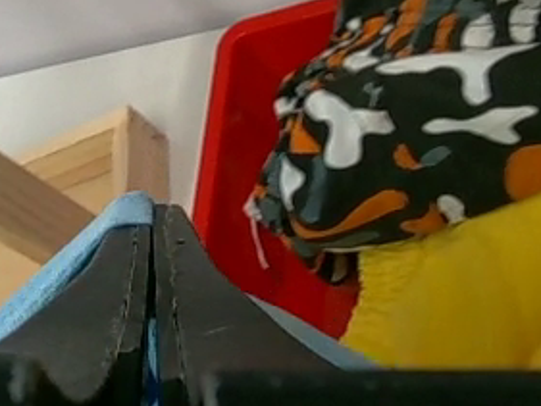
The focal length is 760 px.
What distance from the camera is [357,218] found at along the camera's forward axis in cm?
25.2

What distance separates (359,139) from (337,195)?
0.019 meters

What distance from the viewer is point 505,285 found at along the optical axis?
0.248m

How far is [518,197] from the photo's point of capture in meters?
0.248

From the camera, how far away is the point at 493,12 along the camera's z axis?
31.1 cm

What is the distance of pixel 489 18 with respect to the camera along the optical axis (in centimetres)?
31.4

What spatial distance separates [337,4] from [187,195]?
18.3 centimetres

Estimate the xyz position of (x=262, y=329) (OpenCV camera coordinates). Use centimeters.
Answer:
(-0.1, 1.4, 8.6)

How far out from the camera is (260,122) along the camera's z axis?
1.616 ft

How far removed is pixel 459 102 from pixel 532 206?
0.138 feet

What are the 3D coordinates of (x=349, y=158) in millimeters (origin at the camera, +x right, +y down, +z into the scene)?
(24, -16, 239)

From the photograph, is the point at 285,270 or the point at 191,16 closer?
the point at 285,270

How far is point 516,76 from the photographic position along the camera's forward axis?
0.758ft

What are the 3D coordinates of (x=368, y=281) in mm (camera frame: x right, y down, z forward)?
(39, 30, 313)

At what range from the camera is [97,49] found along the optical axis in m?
0.653

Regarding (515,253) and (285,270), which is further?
(285,270)

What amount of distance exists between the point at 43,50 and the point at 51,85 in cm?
3.9

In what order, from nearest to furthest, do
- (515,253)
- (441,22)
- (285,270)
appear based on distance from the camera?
(515,253) < (441,22) < (285,270)

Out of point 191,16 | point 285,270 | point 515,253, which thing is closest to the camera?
point 515,253

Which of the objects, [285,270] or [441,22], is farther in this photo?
[285,270]

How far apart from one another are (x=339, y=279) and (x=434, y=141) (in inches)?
5.08

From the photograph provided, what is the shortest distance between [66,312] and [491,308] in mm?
187

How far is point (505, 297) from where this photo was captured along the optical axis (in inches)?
9.72
